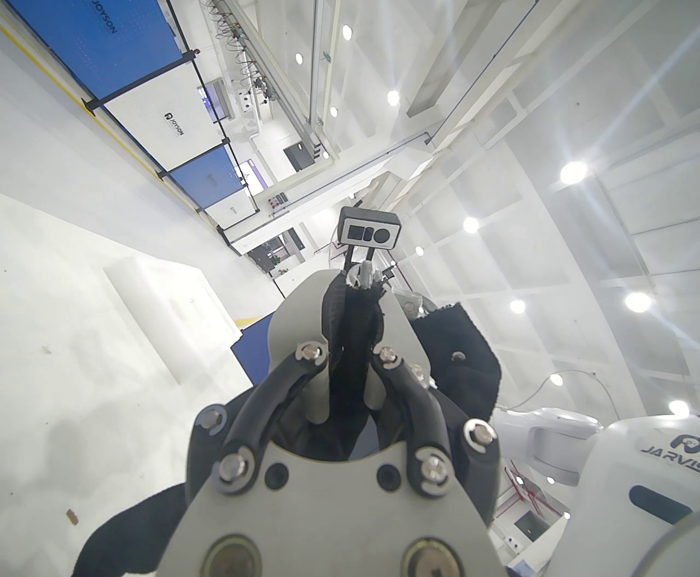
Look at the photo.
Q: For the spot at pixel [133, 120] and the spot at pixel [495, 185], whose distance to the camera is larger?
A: spot at pixel [495, 185]
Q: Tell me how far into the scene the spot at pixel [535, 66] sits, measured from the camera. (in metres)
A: 2.46
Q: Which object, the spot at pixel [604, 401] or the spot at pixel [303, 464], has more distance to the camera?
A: spot at pixel [604, 401]
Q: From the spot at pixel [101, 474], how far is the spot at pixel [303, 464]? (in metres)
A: 0.24
